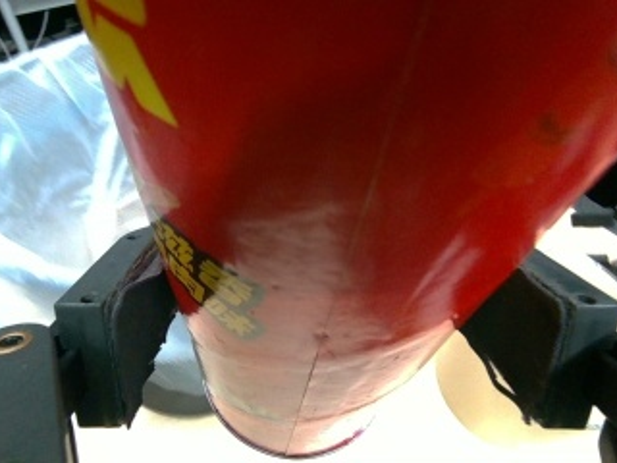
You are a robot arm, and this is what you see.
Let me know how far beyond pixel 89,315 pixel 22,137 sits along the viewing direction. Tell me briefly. Looks like 8.1 inches.
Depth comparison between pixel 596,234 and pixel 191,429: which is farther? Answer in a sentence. Pixel 596,234 is the more distant one.
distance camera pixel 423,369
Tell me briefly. Roughly 17.3 inches.
